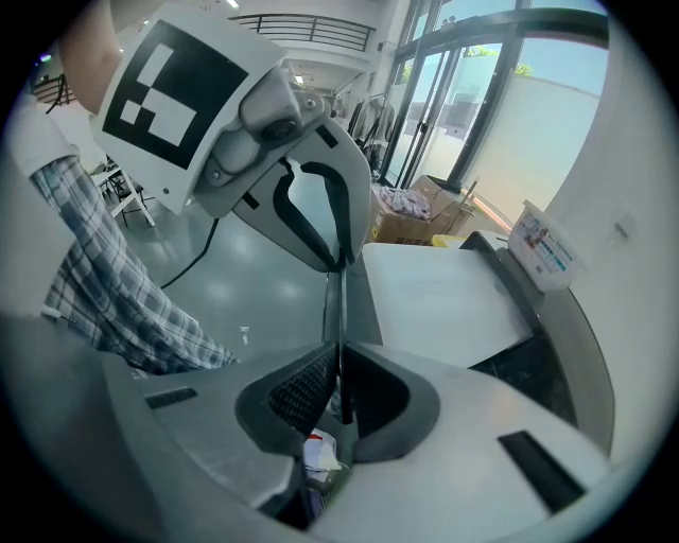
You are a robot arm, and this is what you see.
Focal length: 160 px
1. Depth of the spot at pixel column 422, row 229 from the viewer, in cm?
The range from the camera to the spot at pixel column 422, row 229 is 114.6 cm.
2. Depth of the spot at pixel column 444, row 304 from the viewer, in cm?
The range from the camera to the spot at pixel column 444, row 304 is 16.8 cm.
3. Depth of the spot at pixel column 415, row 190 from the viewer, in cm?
The range from the camera to the spot at pixel column 415, row 190 is 130.2 cm.
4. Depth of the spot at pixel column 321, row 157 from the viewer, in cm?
The range from the camera to the spot at pixel column 321, row 157 is 9.4 cm.
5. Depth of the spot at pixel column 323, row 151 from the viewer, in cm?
The range from the camera to the spot at pixel column 323, row 151 is 9.2 cm.
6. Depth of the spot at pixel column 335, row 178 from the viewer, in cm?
The range from the camera to the spot at pixel column 335, row 178 is 11.1 cm.
